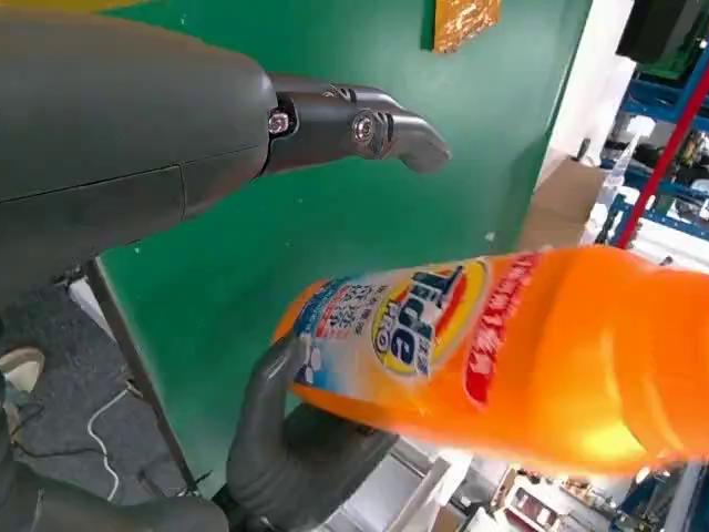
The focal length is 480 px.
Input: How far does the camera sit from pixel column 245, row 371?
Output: 412 millimetres.
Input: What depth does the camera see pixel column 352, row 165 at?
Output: 420 millimetres.
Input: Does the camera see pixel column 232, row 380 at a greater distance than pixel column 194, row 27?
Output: Yes.
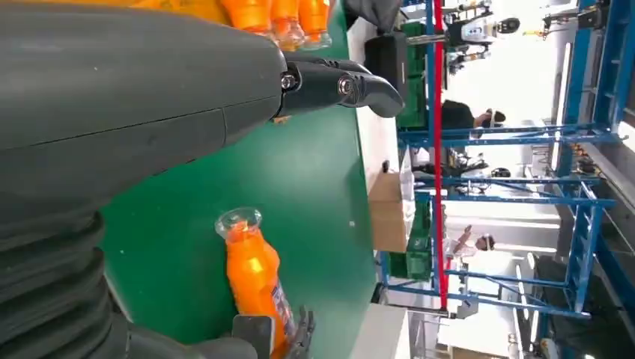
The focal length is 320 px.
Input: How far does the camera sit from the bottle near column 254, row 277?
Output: 410 millimetres.
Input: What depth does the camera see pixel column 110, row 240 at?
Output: 300 millimetres.
